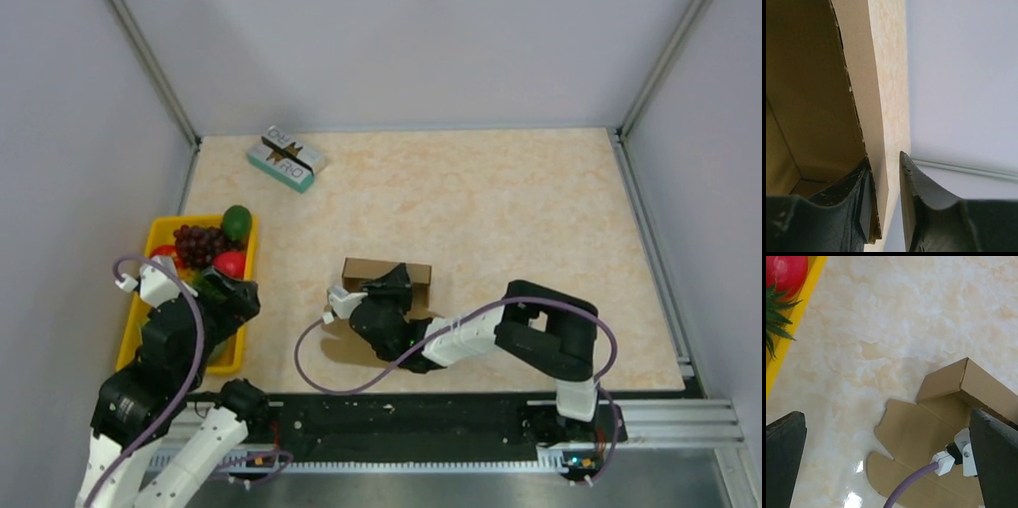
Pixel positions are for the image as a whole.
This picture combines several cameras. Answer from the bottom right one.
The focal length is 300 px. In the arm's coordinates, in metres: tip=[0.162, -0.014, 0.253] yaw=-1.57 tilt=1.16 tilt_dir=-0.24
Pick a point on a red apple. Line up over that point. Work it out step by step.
Red apple: pixel (773, 261)
Spot straight below the gripper: (792, 435)
Offset right in the image ~ -0.048 m
Offset up in the image ~ 0.176 m
Image right, in the arm's axes = (cos(yaw), sin(yaw)) = (cos(-1.57), sin(-1.57)) = (0.001, -1.000)
Image up, in the arm's axes = (-sin(yaw), cos(yaw)) = (1.000, 0.001)
Move = offset right * image right + offset up * image up = -0.048 * (0.001, -1.000) + 0.176 * (1.000, 0.001) = (0.176, 0.048) m
Goal = tip + move = (0.162, -0.014) + (0.176, 0.048) = (0.338, 0.034) m
Length of the move = sqrt(0.176**2 + 0.048**2) = 0.182 m
Lined up before the move (within 0.02 m)? 0.182 >= 0.02, so no
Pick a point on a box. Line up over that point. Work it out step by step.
Box: pixel (945, 417)
Spot straight below the gripper: (792, 435)
Offset right in the image ~ 0.233 m
Offset up in the image ~ 0.033 m
Image right, in the arm's axes = (cos(yaw), sin(yaw)) = (cos(-1.57), sin(-1.57)) = (0.001, -1.000)
Image up, in the arm's axes = (-sin(yaw), cos(yaw)) = (1.000, 0.001)
Move = offset right * image right + offset up * image up = 0.233 * (0.001, -1.000) + 0.033 * (1.000, 0.001) = (0.033, -0.233) m
Goal = tip + move = (0.162, -0.014) + (0.033, -0.233) = (0.195, -0.247) m
Length of the move = sqrt(0.033**2 + (-0.233)**2) = 0.235 m
Lined up before the move (within 0.02 m)? 0.235 >= 0.02, so no
